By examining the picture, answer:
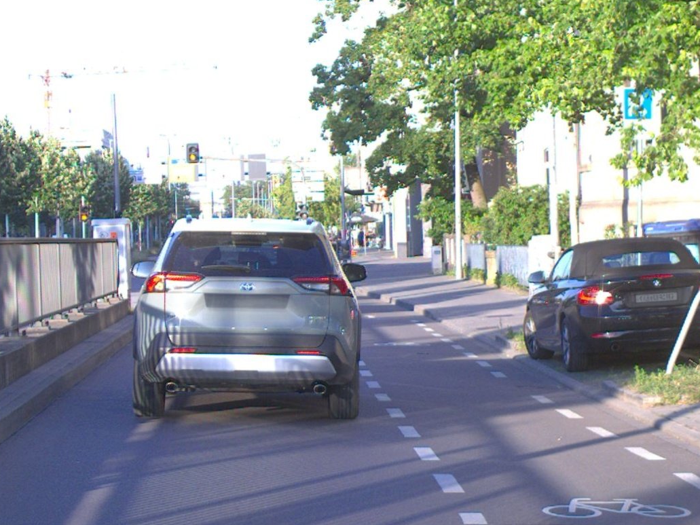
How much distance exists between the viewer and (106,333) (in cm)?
2955

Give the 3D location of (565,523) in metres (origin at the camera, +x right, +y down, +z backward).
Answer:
(1.12, 1.35, -12.14)

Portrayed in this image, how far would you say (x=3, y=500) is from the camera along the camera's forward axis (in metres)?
13.0

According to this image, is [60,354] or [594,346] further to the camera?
[594,346]

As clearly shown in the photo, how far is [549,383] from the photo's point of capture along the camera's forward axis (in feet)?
80.1

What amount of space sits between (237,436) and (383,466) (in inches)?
99.0

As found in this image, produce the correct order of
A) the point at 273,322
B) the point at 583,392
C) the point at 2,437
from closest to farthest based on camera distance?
the point at 2,437, the point at 273,322, the point at 583,392

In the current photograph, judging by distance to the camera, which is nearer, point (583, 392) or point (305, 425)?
point (305, 425)

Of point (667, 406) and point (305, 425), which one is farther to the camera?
point (667, 406)

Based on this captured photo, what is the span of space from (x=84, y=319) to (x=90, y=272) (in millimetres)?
1791

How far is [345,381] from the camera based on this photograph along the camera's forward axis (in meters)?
18.0

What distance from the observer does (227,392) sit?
18.1 m

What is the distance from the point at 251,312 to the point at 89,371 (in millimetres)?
5262

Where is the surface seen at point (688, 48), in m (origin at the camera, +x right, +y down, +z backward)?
(2.96, -1.86, -20.50)

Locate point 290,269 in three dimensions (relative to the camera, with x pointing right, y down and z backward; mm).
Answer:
(-461, 52, -17887)

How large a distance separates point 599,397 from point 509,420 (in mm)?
2960

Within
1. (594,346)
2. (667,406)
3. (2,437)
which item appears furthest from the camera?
(594,346)

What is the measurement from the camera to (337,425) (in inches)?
734

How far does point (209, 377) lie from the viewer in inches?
701

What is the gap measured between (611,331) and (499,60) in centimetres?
719

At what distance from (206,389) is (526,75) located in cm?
1341

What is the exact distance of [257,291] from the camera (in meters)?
17.8

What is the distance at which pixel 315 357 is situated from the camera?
1770 cm
